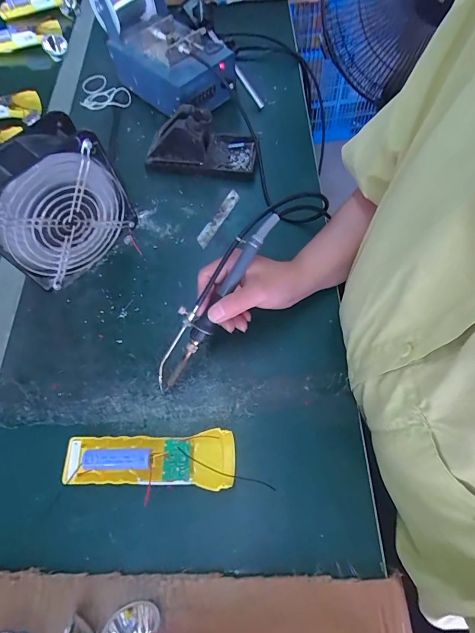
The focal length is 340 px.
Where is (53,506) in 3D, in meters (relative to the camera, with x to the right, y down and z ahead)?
(-0.177, 0.184, 0.330)

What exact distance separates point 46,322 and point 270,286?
10.90 inches

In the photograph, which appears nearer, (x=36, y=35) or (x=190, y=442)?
(x=190, y=442)

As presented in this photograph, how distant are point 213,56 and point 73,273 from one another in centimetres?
38.0

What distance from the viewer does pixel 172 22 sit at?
52.8cm

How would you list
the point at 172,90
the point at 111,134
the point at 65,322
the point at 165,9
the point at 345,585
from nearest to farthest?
1. the point at 345,585
2. the point at 65,322
3. the point at 172,90
4. the point at 111,134
5. the point at 165,9

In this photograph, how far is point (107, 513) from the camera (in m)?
0.325

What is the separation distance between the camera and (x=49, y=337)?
40.5 centimetres

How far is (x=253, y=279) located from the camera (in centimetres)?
34.2

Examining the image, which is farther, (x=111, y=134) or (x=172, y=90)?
(x=111, y=134)

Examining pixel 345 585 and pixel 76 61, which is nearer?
pixel 345 585

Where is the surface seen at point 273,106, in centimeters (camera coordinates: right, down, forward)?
(6.0, -34.7, 56.4)

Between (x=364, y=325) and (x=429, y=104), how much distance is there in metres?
0.175

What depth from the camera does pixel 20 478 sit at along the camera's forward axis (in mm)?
345

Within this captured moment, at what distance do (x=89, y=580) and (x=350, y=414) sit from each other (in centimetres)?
27.9

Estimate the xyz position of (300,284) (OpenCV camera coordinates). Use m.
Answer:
(0.065, -0.034, 0.356)

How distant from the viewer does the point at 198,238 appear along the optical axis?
0.452 metres

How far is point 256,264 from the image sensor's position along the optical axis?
1.139 ft

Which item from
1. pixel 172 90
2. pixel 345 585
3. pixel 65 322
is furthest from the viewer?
pixel 172 90

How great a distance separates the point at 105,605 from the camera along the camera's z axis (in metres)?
0.286

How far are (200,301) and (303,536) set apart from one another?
235 mm

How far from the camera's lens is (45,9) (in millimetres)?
714

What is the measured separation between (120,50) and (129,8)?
6.4 cm
